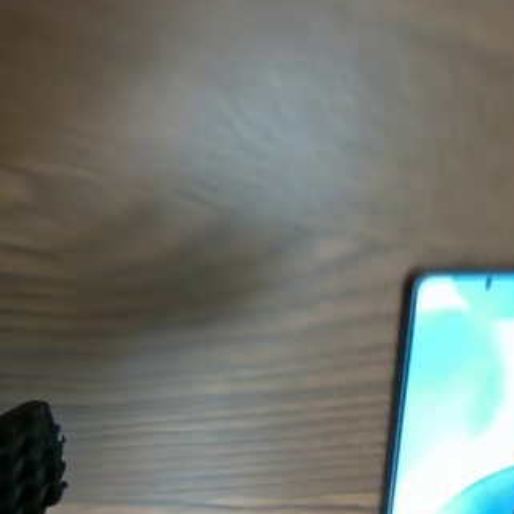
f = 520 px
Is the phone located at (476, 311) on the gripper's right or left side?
Right.
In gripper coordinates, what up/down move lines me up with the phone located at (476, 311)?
Down 2.2 inches.
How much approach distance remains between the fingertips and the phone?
~5.0 inches.
